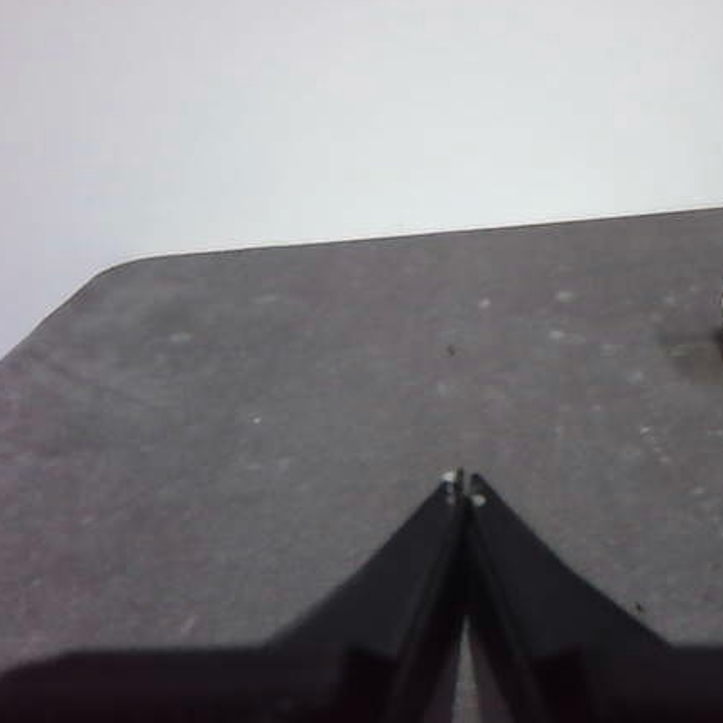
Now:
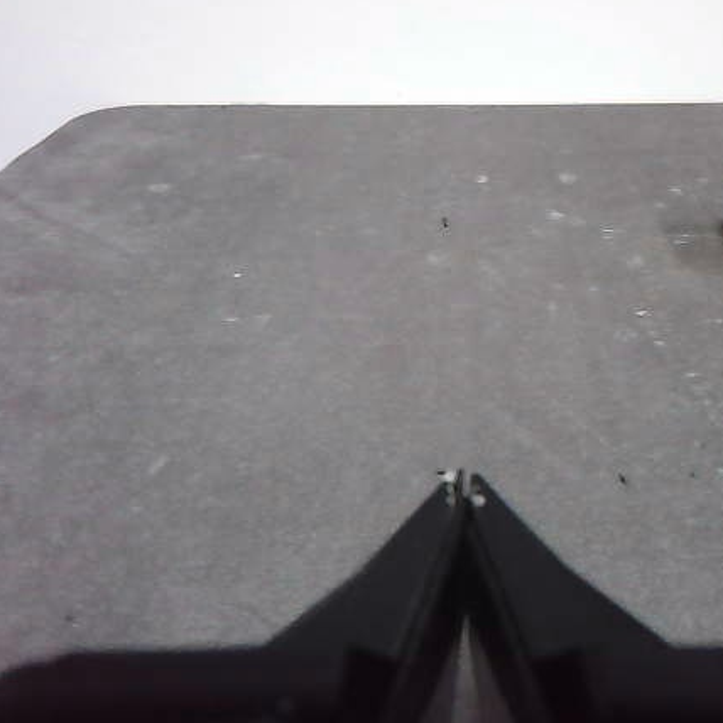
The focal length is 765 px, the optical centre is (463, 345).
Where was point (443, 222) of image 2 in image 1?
[450, 350]
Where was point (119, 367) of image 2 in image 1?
[148, 524]
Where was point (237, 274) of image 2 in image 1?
[257, 419]
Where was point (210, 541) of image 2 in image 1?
hidden
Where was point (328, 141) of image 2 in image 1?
[337, 276]
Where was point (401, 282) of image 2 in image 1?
[413, 416]
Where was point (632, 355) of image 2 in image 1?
[640, 475]
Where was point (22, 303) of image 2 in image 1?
[56, 465]
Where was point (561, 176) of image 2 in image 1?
[559, 295]
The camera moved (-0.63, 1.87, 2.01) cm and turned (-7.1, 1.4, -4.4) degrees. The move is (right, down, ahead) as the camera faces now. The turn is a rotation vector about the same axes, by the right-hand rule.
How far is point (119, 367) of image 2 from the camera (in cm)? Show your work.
Same point in image 1: (148, 524)
Lens distortion: small
Without the rotation = (148, 524) rotated by (7.1, -1.4, 4.4) degrees = (123, 403)
Shift in y = 403 - 367 = 36 px
Pixels from centre = 403 - 345 = 58 px
Depth = (focal length * move down - pixels from centre * move ahead) / shift = (765 * 1.87 - 58 * 2.01) / 36 = (1430.55 - 116.58) / 36 = 1313.97 / 36 = 36.5 cm
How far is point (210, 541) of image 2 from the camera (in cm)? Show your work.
Same point in image 1: hidden, so can't triangulate
Depth by eye ~ 27.5 cm
